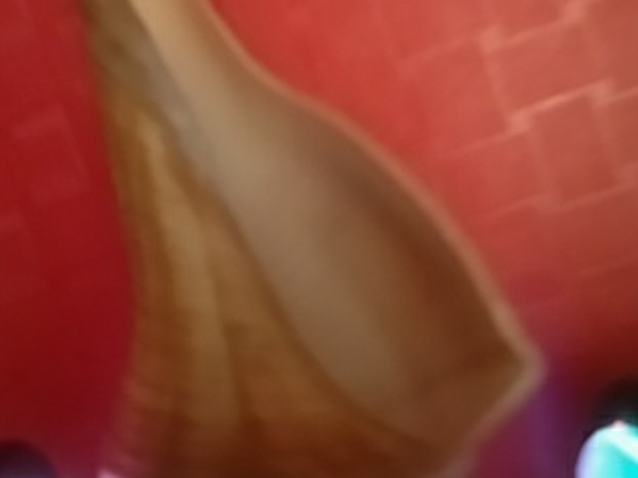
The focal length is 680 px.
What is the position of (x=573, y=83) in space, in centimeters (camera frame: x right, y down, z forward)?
(2.9, -1.8, 7.7)

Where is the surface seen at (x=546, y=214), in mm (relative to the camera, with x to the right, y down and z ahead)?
(27, -3, 78)

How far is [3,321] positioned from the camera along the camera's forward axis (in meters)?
0.084

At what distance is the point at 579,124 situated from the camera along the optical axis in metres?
0.077

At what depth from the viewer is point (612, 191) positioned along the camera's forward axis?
0.255 ft

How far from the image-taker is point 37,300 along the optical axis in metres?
0.083

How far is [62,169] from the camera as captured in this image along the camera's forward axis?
8.1 centimetres

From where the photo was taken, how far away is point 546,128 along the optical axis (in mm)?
78

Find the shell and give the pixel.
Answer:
(310, 360)

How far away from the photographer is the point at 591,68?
7.7 centimetres

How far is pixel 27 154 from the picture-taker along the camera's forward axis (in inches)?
3.21

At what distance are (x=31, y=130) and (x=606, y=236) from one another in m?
0.069
